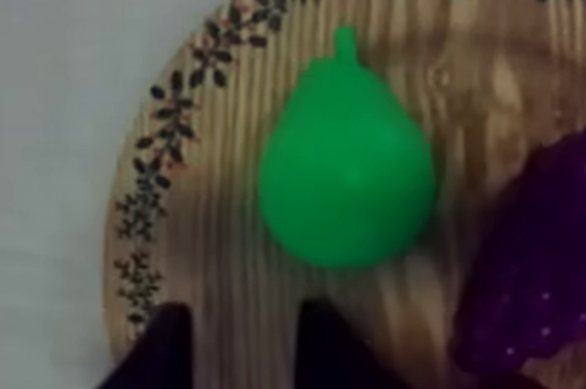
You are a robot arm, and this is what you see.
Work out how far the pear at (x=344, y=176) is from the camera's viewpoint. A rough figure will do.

0.24 meters

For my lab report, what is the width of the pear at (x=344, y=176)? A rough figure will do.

0.07 meters

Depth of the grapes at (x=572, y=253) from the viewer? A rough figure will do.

0.23 meters

